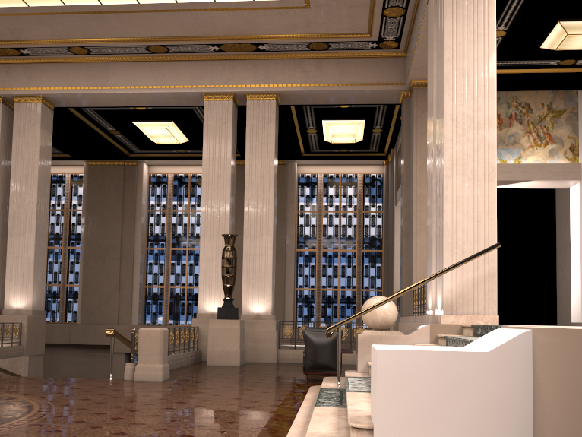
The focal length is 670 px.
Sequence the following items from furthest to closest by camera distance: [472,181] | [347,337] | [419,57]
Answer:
[347,337] → [419,57] → [472,181]

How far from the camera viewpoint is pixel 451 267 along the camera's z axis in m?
8.26

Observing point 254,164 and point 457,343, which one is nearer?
point 457,343

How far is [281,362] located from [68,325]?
33.7 feet

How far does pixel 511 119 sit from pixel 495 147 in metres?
7.15

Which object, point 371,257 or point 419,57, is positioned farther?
point 371,257

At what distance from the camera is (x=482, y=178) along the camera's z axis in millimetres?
9061

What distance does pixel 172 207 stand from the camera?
77.3 feet

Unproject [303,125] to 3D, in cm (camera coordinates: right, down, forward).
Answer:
(35, -263, 1935)

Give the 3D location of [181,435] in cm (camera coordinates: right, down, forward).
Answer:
(-91, 181, 548)

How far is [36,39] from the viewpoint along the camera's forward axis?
15.7 metres

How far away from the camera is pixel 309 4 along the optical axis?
13830 millimetres

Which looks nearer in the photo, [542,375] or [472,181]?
[542,375]

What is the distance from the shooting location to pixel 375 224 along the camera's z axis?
22927 millimetres

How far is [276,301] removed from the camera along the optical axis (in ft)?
72.6

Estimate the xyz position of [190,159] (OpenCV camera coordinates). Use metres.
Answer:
(-3.44, -1.98, 23.00)

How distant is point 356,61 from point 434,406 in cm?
1293

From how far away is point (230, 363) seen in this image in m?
13.7

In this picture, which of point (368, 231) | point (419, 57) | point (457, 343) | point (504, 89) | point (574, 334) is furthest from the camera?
point (368, 231)

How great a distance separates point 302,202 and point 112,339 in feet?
44.4

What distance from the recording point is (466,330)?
28.0 feet

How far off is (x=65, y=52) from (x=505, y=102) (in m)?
10.4

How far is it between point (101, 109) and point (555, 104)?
37.5ft
